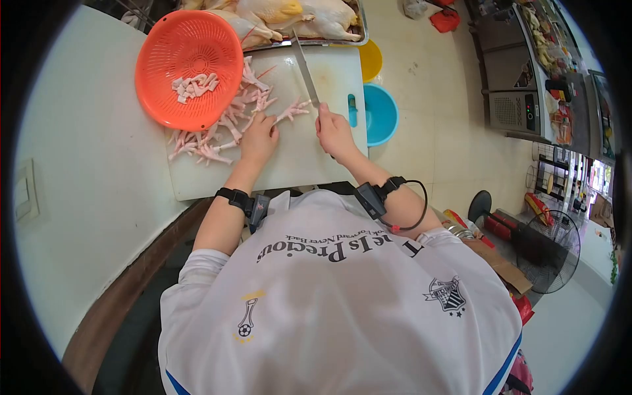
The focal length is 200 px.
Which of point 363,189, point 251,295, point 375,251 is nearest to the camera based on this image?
point 251,295

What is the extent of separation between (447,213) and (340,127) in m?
1.801

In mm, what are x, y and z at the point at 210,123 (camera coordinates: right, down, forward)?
(-260, -178, 403)

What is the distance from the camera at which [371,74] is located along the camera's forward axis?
96.2 centimetres

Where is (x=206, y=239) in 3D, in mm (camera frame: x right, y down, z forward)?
(-217, 78, 334)

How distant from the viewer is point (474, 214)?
72.06 inches

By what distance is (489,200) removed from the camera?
185.6 cm

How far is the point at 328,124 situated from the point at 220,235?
0.306m

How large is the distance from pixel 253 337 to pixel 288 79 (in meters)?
0.556

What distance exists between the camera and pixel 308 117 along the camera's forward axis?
1.682 feet

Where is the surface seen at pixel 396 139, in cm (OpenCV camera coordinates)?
(59.3, -46.0, 145.6)

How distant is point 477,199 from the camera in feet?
6.044

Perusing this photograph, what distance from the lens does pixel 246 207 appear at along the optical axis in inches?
16.10

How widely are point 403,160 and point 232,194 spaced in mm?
1445

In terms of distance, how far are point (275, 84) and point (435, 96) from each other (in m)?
1.527

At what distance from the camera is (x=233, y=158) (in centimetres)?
50.3

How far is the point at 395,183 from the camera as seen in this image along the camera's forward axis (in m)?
0.389

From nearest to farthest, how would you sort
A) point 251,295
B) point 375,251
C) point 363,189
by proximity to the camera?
point 251,295 → point 375,251 → point 363,189

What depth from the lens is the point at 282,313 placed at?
0.567 feet

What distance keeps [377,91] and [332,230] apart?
42.09 inches

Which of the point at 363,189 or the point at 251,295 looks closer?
the point at 251,295
